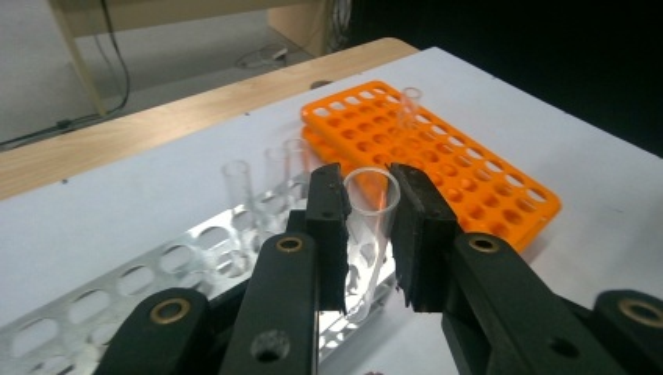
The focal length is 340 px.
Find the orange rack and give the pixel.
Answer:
[483, 183]

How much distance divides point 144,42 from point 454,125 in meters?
2.05

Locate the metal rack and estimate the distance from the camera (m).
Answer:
(118,288), 0.182 m

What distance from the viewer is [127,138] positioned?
0.40 m

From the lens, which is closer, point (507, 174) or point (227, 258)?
point (227, 258)

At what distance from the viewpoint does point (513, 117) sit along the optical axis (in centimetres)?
48.1

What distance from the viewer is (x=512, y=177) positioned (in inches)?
14.00

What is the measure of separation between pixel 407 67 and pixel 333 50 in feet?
4.74

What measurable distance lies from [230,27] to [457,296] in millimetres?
2438

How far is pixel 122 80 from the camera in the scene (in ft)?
5.37

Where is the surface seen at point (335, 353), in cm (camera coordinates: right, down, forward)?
(0.3, 11.8, 24.0)

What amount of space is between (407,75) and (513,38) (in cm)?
75.4

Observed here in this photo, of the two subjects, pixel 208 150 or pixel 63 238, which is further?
pixel 208 150

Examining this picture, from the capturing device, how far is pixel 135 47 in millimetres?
1868

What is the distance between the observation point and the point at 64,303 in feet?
0.57

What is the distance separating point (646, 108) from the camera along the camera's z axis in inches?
33.68

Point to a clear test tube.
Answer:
[372, 205]

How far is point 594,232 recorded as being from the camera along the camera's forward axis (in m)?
0.35

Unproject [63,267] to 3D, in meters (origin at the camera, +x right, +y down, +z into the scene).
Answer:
(-0.208, 0.062, 0.261)
